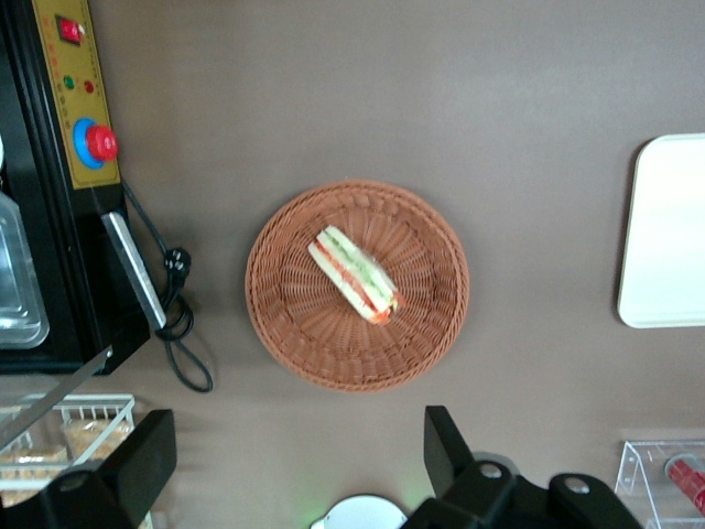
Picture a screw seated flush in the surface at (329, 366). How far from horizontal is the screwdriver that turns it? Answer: 37°
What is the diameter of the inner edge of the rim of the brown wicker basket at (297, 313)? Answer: 27 cm
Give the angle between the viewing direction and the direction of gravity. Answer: 16°
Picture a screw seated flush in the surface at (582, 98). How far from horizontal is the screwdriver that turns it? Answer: 90°
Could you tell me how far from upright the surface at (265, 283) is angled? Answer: 32°
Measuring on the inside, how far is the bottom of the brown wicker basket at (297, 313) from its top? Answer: 4 cm
